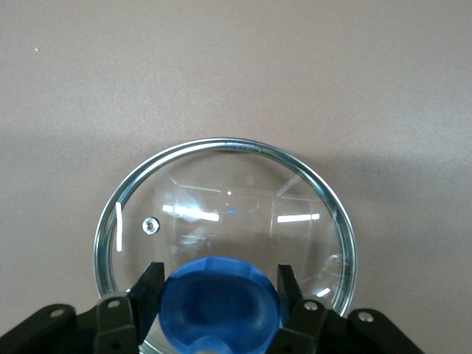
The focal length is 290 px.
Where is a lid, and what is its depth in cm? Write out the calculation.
Position in the image: (226, 197)
Edge pixels: (103, 212), (352, 231)
Size in the image = √((352 − 103)² + (231 − 212)²) = 250 px
Physical size ≈ 16.8 cm
Depth = focal length × physical size / size in the image = 290 × 16.8 / 250 = 19.5 cm
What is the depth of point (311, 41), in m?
0.20
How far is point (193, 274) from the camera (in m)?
0.14
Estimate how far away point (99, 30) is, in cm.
19.9
